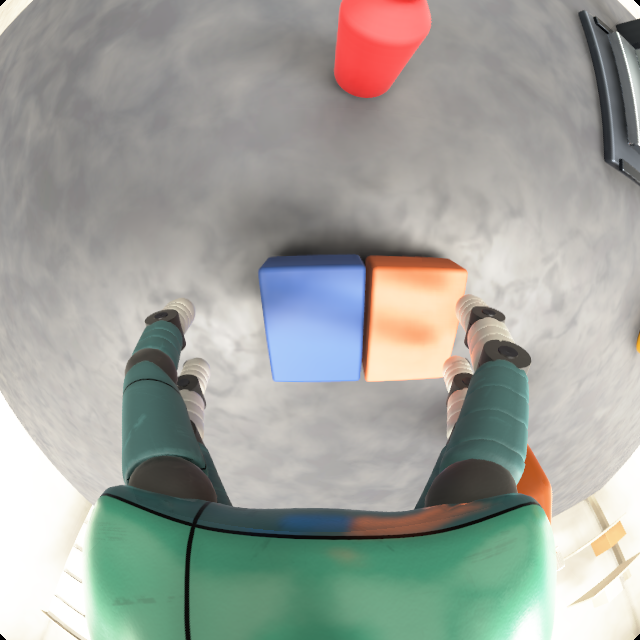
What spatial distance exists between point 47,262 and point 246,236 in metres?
0.223

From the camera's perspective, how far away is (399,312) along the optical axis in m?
0.154

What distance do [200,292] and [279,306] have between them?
7.0cm

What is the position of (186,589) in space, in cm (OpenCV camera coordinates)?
(-1.5, 3.1, 1.7)

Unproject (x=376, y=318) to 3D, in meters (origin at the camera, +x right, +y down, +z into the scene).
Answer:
(0.033, -0.001, 0.156)

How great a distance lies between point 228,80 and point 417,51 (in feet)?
0.403

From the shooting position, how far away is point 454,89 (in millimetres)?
115

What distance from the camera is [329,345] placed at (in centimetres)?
16.5

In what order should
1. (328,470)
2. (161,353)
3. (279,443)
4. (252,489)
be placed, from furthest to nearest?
(252,489) → (328,470) → (279,443) → (161,353)

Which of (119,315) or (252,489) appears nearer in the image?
(119,315)

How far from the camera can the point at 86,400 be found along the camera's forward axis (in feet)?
0.809

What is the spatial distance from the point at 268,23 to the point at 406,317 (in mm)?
216

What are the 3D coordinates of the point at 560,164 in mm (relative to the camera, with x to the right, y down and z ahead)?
(190, -123, 127)

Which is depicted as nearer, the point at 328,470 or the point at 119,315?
the point at 119,315

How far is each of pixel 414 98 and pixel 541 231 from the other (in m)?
0.137

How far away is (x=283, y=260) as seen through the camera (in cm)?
15.7

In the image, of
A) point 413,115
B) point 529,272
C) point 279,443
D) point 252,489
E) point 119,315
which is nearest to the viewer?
point 413,115

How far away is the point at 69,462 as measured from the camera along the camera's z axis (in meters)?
0.358

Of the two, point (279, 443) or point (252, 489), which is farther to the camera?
point (252, 489)

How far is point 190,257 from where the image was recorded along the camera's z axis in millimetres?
170

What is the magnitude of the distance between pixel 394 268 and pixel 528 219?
0.410 ft

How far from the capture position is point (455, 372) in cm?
12.6

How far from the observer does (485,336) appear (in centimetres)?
8.4
